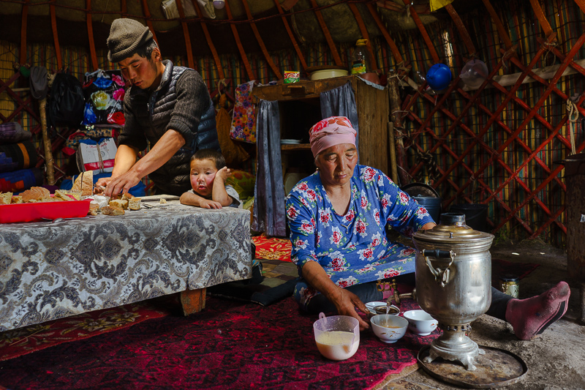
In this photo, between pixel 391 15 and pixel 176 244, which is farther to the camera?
pixel 391 15

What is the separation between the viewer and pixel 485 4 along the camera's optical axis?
2.95 m

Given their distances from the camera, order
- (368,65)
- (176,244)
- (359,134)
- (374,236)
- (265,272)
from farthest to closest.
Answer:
(368,65), (359,134), (265,272), (374,236), (176,244)

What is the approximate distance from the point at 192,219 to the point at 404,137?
2.67 m

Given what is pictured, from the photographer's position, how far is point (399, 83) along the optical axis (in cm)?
352

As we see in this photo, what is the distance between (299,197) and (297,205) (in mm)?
38

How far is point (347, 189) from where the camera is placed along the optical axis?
165 cm

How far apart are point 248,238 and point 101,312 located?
718 mm

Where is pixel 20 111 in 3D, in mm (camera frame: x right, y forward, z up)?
(-2837, 4023, 871)

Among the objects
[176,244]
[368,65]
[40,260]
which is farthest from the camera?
[368,65]

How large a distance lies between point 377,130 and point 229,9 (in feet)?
7.34

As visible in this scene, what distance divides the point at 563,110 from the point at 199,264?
2751 millimetres

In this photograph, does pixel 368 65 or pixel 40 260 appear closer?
pixel 40 260

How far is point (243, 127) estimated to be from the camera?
13.1 ft

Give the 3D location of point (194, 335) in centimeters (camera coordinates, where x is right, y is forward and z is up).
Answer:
(-35, 138, -50)

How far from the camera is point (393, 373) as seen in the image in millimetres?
1074

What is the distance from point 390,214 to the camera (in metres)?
1.66

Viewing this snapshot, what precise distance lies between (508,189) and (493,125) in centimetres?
53

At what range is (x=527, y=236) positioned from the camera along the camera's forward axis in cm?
295

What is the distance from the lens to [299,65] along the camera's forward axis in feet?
14.1

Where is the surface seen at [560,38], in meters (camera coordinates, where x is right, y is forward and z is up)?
(1.88, 2.71, 1.10)

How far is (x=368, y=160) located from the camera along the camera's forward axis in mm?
3225

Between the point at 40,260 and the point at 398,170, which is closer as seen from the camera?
the point at 40,260
